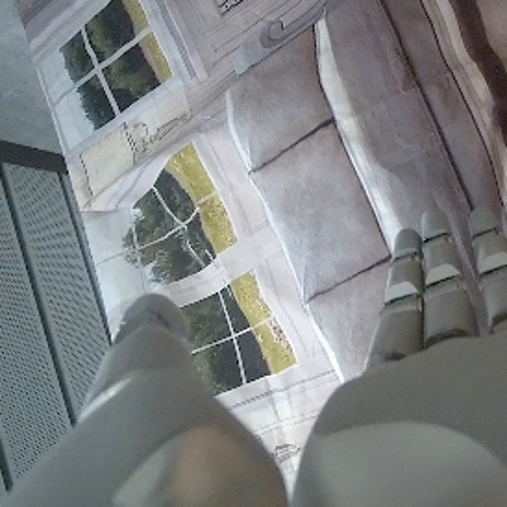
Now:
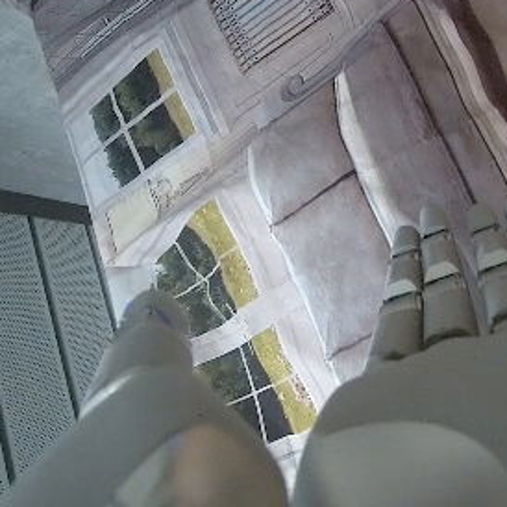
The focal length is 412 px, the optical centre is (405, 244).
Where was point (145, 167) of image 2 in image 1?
[120, 110]
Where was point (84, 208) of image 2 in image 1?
[56, 155]
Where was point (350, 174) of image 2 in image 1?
[329, 123]
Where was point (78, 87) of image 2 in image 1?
[47, 23]
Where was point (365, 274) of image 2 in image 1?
[342, 222]
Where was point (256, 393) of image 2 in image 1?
[235, 336]
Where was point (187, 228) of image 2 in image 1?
[165, 173]
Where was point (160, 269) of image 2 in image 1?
[138, 213]
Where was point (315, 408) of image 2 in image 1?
[292, 349]
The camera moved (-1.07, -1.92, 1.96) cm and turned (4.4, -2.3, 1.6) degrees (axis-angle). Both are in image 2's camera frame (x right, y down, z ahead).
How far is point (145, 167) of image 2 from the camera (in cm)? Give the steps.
In image 1: (120, 110)
Lens distortion: small, but non-square pixels can throw off triangulation
Depth by eye: about 73.9 cm
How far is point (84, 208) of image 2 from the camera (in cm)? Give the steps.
In image 1: (56, 155)
Lens distortion: small, but non-square pixels can throw off triangulation
Depth by eye: about 157.2 cm
